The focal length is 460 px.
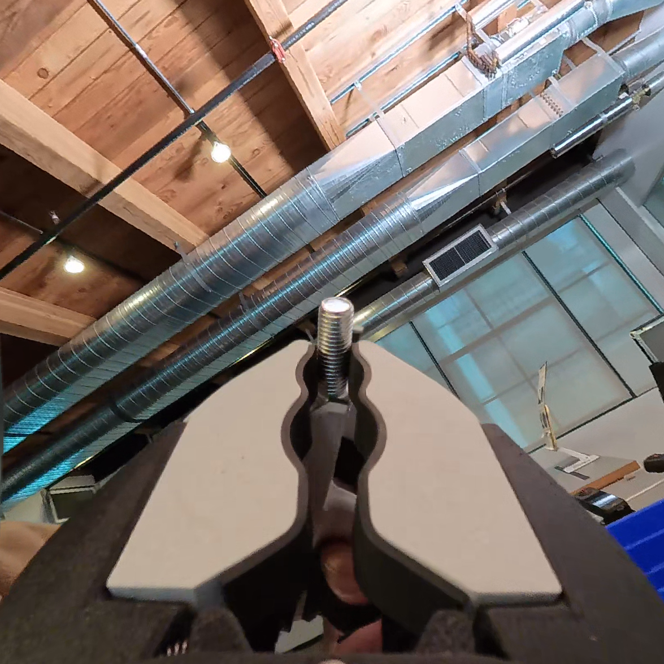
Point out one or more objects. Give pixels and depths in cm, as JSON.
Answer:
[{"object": "silver bolt", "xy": [335, 329], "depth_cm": 12.4}]

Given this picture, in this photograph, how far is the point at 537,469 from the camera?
0.271 feet

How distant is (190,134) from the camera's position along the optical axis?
2.971 metres

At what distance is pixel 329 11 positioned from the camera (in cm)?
223.2

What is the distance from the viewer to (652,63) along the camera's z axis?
3479mm

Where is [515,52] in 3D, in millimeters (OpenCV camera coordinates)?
(1031, -1555, 2764)

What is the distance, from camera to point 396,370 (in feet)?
0.369

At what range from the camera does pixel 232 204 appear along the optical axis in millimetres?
3633

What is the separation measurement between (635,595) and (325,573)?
12.3 cm

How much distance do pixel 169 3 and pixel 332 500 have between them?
281.4cm

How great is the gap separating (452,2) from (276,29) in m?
1.383

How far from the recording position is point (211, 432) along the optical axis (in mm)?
90

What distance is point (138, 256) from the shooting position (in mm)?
3617

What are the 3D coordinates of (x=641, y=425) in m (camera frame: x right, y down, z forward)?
(3.115, 0.990, 4.551)
